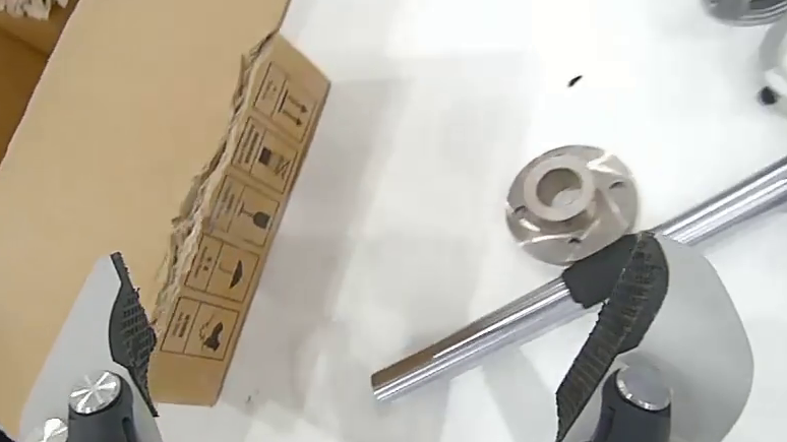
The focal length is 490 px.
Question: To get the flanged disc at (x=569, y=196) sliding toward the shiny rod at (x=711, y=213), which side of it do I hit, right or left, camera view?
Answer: left

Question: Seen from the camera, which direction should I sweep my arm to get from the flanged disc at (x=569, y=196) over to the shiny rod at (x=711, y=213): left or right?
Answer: right

